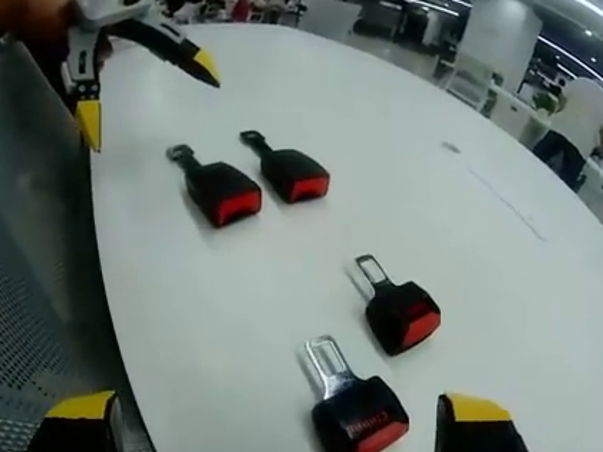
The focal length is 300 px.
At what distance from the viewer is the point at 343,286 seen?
0.852 ft

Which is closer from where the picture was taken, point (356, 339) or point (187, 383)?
point (187, 383)

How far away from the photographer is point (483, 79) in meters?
2.453

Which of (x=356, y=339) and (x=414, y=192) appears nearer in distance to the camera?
(x=356, y=339)

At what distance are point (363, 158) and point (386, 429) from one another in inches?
14.55

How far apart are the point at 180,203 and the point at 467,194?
1.483ft

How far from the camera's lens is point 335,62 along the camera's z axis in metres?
0.889

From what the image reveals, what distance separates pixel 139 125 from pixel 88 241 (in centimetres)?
24.0

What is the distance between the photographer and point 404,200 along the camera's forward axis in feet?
1.298

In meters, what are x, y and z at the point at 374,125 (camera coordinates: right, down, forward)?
(0.138, -0.192, 0.544)

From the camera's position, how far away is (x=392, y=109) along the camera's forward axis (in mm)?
648

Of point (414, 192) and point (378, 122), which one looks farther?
point (378, 122)

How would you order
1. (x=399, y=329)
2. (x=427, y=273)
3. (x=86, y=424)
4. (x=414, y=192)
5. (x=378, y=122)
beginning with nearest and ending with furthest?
(x=86, y=424), (x=399, y=329), (x=427, y=273), (x=414, y=192), (x=378, y=122)

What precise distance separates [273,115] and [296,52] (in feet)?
1.952

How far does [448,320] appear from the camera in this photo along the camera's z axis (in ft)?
0.849

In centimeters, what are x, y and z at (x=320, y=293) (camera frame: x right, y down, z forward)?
(1.7, 5.6, 24.9)

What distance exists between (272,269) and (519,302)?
0.317 meters

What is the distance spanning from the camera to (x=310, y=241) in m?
0.292

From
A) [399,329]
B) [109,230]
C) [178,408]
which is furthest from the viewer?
[109,230]

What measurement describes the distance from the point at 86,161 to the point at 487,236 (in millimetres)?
573

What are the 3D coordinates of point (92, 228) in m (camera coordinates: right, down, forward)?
(-0.204, -0.004, 0.250)

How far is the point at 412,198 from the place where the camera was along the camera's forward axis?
0.405m

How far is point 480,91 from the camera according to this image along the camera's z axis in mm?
2525
